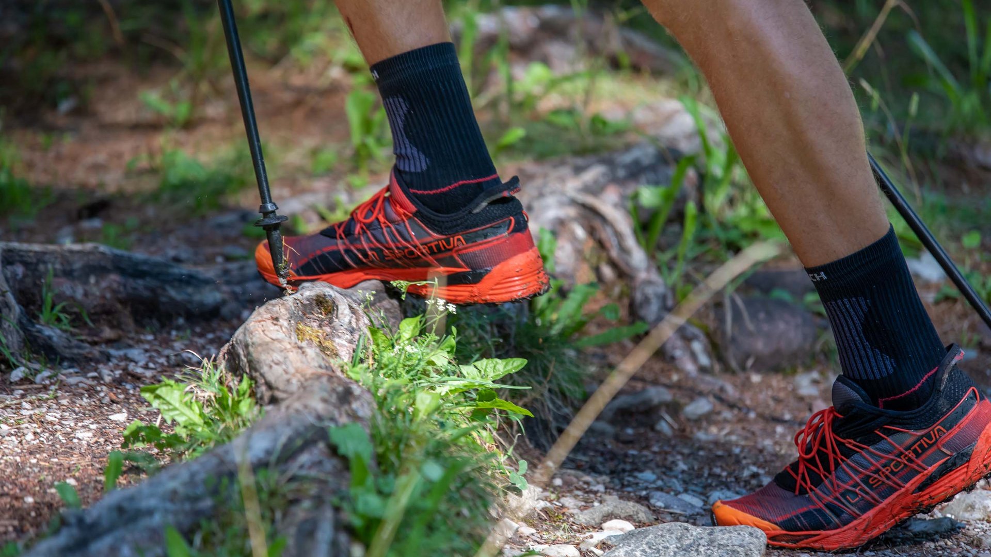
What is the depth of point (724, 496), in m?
2.292
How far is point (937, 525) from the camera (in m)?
2.215
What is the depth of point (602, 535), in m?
2.134
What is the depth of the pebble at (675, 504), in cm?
226.0
